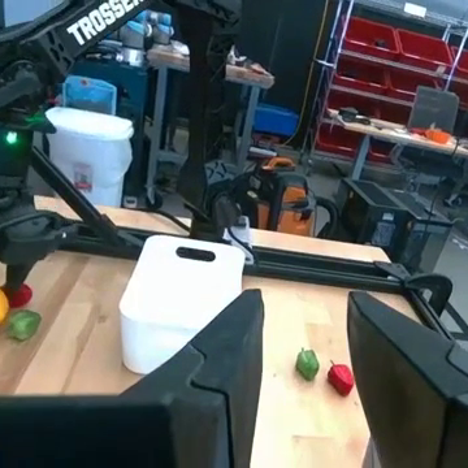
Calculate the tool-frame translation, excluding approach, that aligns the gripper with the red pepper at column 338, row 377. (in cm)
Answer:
right 7.9 centimetres, down 28.1 centimetres
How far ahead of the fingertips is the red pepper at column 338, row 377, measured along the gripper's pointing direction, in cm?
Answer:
31.9 centimetres
